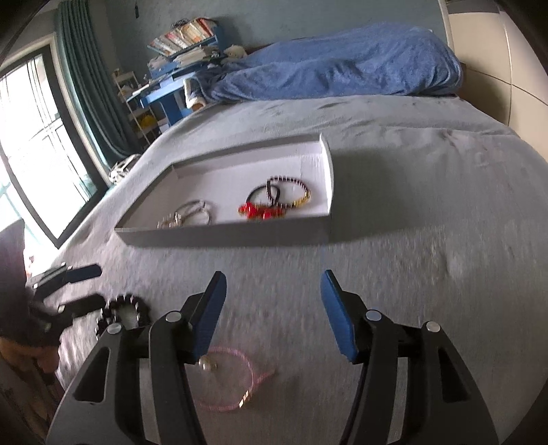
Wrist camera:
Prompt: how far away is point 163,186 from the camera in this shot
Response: 0.355 m.

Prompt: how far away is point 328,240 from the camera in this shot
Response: 0.190 m.

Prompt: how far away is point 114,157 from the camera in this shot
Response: 1.517 m.

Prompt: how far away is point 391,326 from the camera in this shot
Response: 0.064 m.

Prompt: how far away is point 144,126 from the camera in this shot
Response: 1.762 m.

